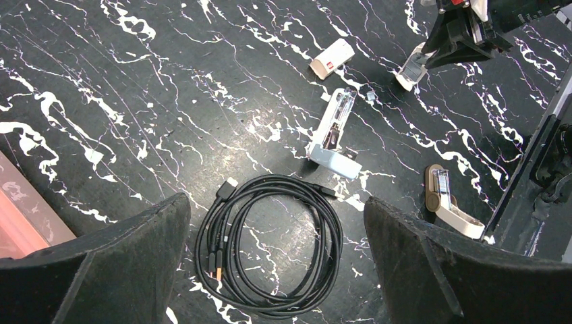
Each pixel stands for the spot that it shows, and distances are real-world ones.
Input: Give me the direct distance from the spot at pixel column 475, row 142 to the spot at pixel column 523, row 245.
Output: Approx. 164 mm.
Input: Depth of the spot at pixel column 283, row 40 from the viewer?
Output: Approx. 384 mm.
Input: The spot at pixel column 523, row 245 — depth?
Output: Approx. 422 mm.
